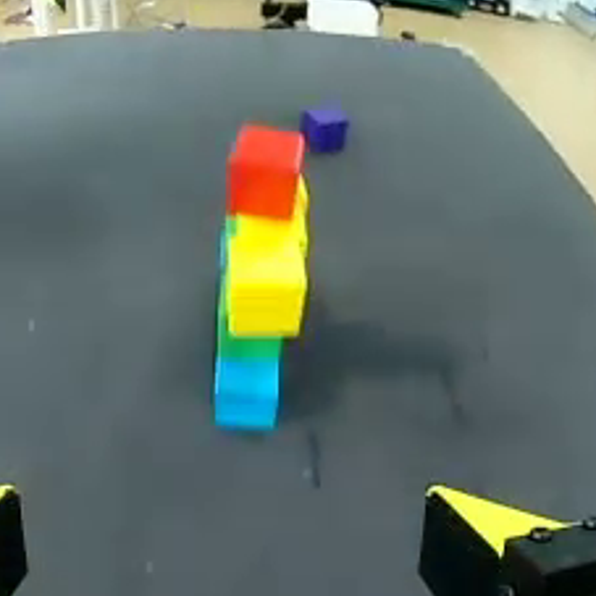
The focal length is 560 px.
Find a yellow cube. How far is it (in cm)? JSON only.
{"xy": [263, 269], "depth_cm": 22.3}
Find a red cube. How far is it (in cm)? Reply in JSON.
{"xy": [263, 169], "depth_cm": 22.8}
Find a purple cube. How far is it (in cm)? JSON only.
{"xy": [321, 124], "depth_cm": 44.1}
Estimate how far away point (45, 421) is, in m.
0.269
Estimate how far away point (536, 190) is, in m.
0.443
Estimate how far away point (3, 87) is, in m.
0.555
